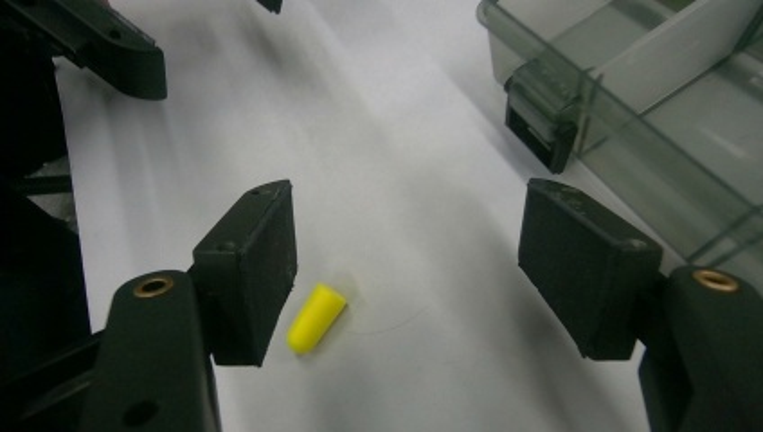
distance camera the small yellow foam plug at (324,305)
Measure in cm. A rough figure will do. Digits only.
13
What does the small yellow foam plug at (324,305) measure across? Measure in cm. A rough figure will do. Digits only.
1
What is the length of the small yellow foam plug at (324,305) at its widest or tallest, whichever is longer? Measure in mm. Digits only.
24
